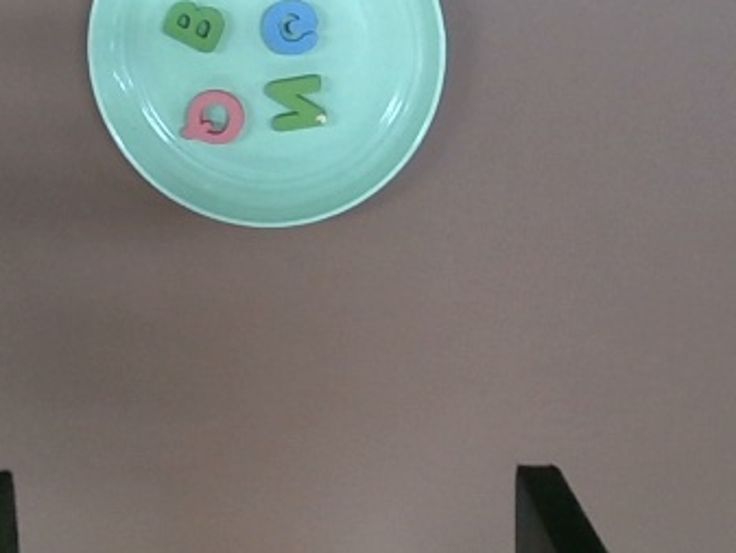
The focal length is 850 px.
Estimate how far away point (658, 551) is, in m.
0.580
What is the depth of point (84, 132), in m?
0.507
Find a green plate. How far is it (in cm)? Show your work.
Position in the image: (269, 49)
Endpoints: (88, 49), (444, 49)
Apparent span = 444 - 88 = 356 px
Actual span ≈ 19.8 cm
Distance from the camera = focal length · actual span / apparent span = 850 · 19.8 / 356 = 47.3 cm
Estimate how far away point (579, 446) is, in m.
0.558
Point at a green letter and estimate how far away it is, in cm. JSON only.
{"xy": [304, 114], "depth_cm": 49.5}
